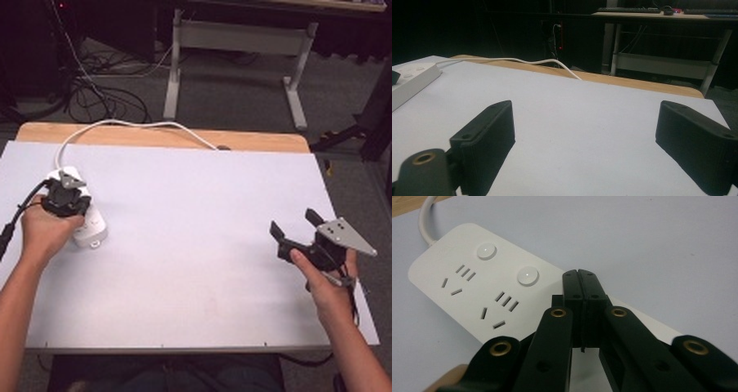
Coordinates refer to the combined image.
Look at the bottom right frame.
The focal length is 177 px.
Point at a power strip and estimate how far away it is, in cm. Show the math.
Position in the image: (444, 265)
Opposite edges: (457, 320), (511, 243)
Size in the image = sqrt((511 - 457)**2 + (320 - 243)**2) = 94 px
Actual size ~ 6.6 cm
Distance = focal length * actual size / size in the image = 177 * 6.6 / 94 = 12.4 cm
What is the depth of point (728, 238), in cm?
15.6
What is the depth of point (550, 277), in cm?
11.9
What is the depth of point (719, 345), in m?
0.118
